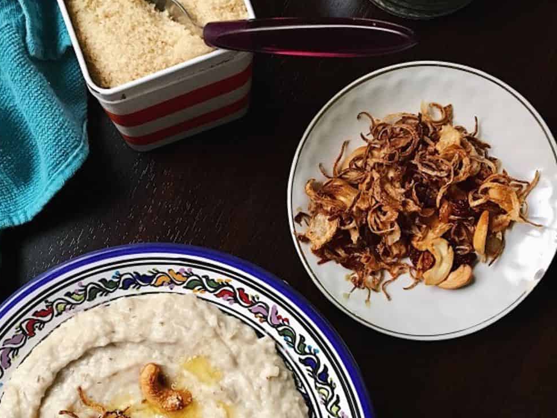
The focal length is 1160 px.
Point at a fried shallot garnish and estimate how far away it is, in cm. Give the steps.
Location: (413, 204)
Edge pixels: (298, 224), (537, 176)
Size in pixels = √((537 - 298)² + (224 - 176)²) = 244 px
Physical size ≈ 12.2 cm
Depth = focal length × physical size / size in pixels = 1160 × 12.2 / 244 = 58.0 cm
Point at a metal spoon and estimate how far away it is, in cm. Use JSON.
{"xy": [293, 33], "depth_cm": 51.8}
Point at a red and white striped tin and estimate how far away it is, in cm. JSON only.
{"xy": [176, 83], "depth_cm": 52.6}
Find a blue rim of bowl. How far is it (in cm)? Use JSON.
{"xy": [285, 294], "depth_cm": 55.3}
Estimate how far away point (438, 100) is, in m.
0.587
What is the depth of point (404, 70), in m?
0.577
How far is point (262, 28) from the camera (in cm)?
50.9
